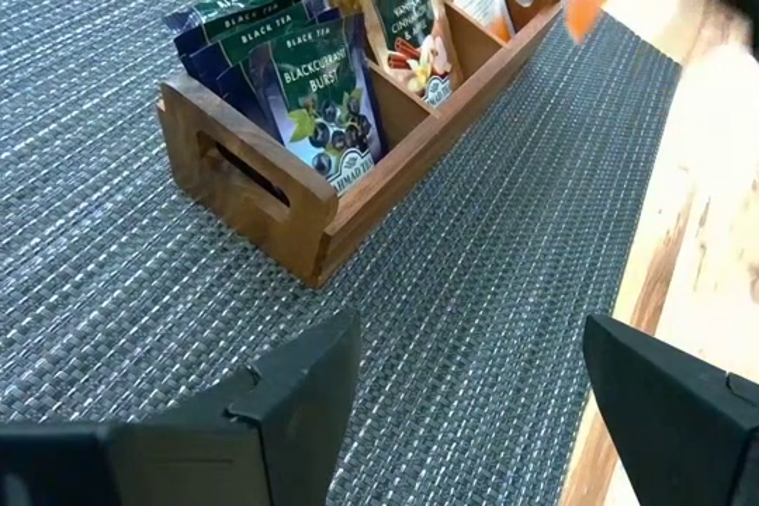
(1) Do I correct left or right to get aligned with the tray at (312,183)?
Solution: Left
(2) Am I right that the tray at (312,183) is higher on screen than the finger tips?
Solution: Yes
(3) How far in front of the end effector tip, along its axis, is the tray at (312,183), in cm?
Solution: Roughly 5.7 centimeters
